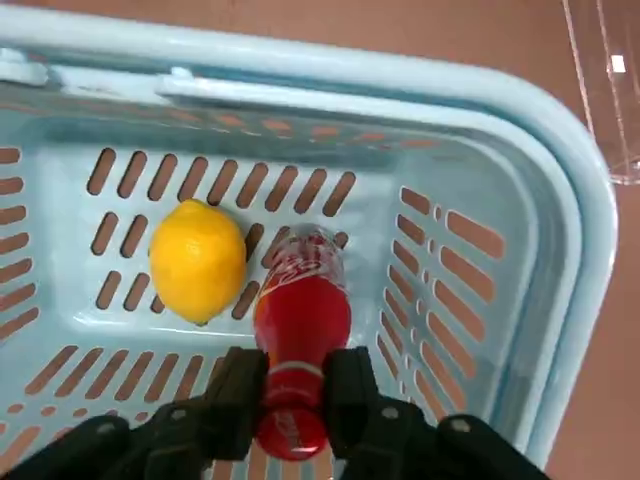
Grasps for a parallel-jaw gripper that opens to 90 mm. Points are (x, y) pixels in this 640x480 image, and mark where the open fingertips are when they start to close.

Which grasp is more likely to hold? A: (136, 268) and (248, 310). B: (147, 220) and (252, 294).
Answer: A

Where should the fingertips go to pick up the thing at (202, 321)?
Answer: [[165, 203], [241, 303]]

